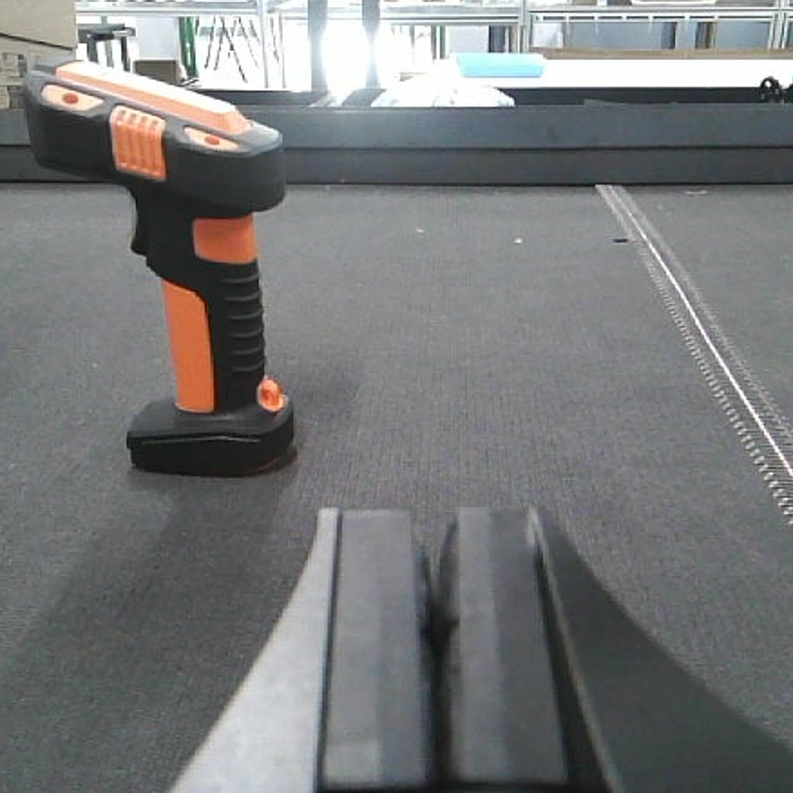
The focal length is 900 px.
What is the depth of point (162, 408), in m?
0.446
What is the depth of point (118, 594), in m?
0.352
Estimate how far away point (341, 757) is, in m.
0.074
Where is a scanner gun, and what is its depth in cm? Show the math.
Pixel: (187, 270)
Edges: (135, 75), (261, 472)
Size in the image = √((261 − 135)² + (472 − 75)²) = 417 px
Actual size ≈ 18.9 cm
Depth = focal length × actual size / size in the image = 900 × 18.9 / 417 = 40.8 cm
